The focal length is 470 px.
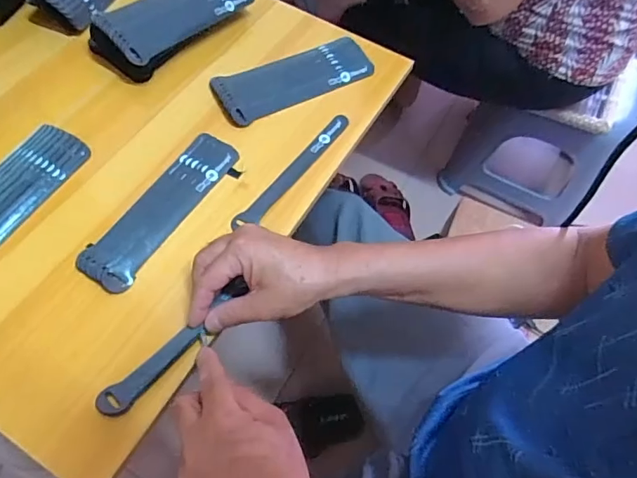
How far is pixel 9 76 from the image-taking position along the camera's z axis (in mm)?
564

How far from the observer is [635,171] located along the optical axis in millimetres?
1586

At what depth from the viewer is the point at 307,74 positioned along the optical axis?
1.931 ft

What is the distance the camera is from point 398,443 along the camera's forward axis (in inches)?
19.29

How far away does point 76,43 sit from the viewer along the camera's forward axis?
0.575m

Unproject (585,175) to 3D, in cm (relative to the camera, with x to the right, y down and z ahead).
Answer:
(52.5, -12.6, 95.6)

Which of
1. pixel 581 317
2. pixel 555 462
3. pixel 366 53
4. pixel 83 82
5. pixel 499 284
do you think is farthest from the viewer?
pixel 366 53

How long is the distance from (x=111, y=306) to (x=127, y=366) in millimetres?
60

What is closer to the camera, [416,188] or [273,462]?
[273,462]

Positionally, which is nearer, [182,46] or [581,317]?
[581,317]

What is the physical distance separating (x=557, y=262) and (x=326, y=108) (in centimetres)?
30.8

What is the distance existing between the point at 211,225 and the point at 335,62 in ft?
0.909

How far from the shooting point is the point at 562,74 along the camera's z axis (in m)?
0.763

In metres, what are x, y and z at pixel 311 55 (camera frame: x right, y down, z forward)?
(-0.010, -0.235, 0.601)

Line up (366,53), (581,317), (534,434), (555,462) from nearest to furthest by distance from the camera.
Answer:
(555,462) → (534,434) → (581,317) → (366,53)

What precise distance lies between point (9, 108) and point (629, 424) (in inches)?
25.50

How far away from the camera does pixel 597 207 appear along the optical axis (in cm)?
161.1

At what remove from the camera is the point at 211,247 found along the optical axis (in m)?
0.412

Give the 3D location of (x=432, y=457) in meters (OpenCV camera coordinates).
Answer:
(0.098, 0.189, 0.414)

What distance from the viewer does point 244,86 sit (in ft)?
1.848

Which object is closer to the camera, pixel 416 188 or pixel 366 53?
pixel 366 53

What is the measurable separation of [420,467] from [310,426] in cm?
44.4
